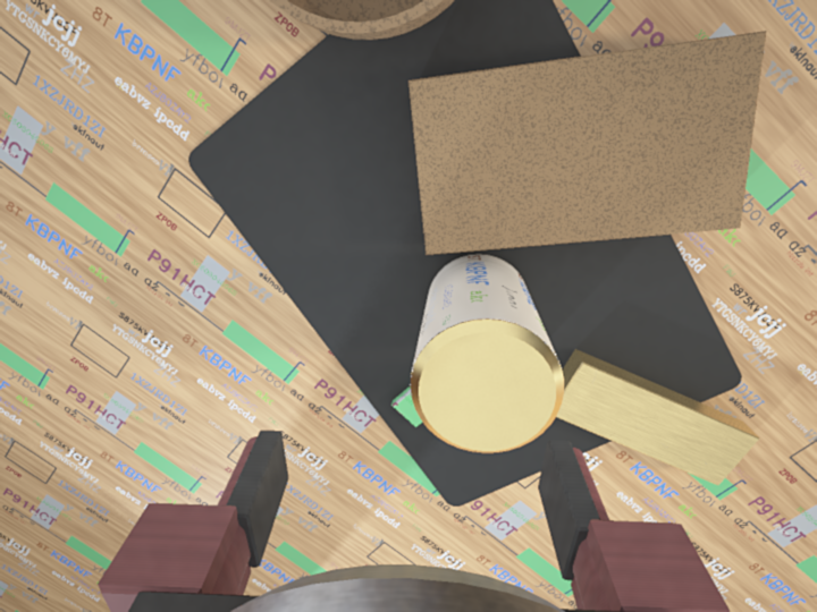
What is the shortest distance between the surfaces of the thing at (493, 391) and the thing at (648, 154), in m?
Around 0.009 m

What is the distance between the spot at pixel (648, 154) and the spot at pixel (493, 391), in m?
Around 0.152 m

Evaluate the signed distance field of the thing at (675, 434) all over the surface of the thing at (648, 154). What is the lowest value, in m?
Around 0.082 m

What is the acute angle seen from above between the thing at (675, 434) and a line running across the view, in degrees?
Around 22°

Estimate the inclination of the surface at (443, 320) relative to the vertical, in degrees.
Around 0°

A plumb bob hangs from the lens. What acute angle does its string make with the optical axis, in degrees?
Around 21°

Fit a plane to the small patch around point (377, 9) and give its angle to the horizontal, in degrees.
Around 0°

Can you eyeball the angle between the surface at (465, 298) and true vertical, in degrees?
Around 0°

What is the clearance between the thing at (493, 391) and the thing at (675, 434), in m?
Around 0.043 m

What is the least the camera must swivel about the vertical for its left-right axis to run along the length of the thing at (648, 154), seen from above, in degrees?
Around 6°

